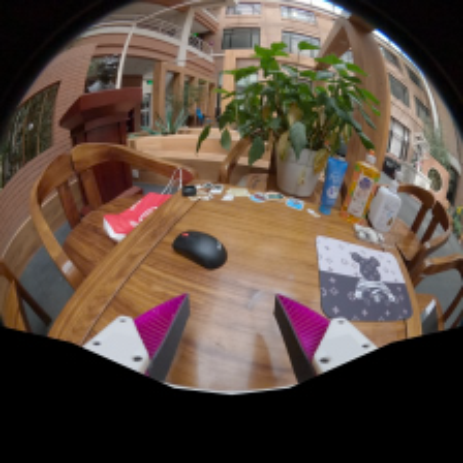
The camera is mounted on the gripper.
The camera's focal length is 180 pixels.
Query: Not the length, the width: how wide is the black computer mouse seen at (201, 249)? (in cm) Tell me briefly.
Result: The black computer mouse seen at (201, 249): about 5.3 cm.
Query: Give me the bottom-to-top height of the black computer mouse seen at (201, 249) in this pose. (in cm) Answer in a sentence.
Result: It stands 2.9 cm high.
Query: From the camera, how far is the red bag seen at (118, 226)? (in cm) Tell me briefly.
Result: Estimated at 53.7 cm.
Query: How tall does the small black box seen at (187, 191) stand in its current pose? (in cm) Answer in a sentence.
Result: I'd say 1.9 cm.
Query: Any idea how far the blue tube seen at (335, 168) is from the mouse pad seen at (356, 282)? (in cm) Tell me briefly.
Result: Roughly 29.0 cm.
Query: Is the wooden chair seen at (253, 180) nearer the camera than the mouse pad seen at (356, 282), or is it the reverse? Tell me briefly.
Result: The mouse pad.
